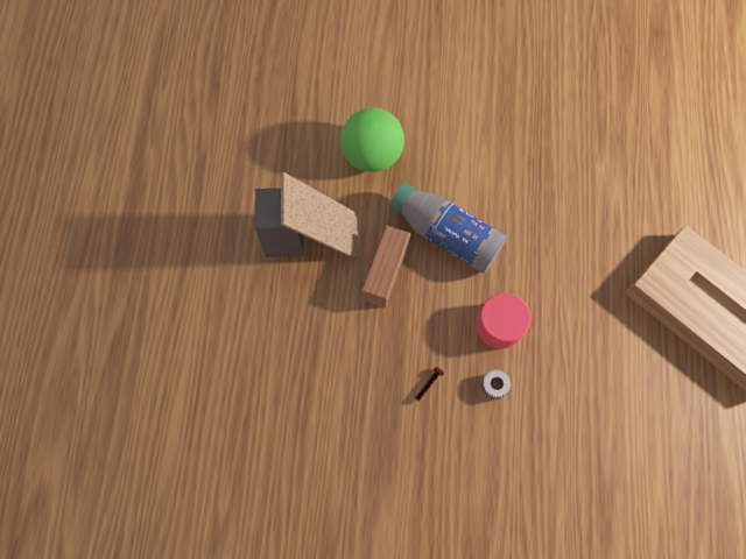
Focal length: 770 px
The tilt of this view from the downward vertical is 18 degrees.
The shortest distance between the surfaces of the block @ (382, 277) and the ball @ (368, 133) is 6.2 cm.
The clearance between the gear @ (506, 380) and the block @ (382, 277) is 12.1 cm.
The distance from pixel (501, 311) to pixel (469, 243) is 7.4 cm.
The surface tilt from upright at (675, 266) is 90 degrees.
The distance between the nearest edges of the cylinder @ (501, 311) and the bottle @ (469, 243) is 2.7 cm.
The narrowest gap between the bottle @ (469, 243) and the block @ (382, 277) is 0.8 cm.
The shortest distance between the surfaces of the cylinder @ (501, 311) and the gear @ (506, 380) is 2.5 cm.
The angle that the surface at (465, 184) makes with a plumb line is 90 degrees.
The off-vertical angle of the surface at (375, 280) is 90 degrees.
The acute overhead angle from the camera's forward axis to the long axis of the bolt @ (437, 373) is 37 degrees.
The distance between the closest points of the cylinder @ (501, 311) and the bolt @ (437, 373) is 5.3 cm.
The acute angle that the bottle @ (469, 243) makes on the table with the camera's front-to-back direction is 57 degrees.
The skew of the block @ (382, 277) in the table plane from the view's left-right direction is 71 degrees.
